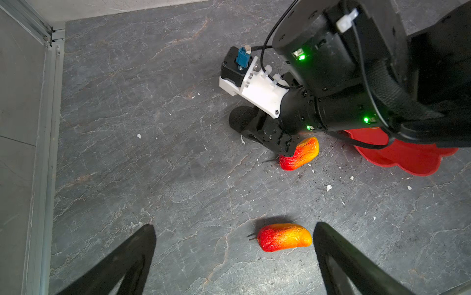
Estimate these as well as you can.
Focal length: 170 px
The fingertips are 8.3 inches off the floor.
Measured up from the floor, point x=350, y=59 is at 8.4 inches.
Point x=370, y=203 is 0.0 inches above the floor.
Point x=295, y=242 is 0.9 inches above the floor.
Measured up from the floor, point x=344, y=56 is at 8.4 inches.
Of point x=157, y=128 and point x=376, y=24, point x=376, y=24 is higher.
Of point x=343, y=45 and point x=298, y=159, point x=343, y=45 is higher.
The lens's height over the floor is 12.4 inches.
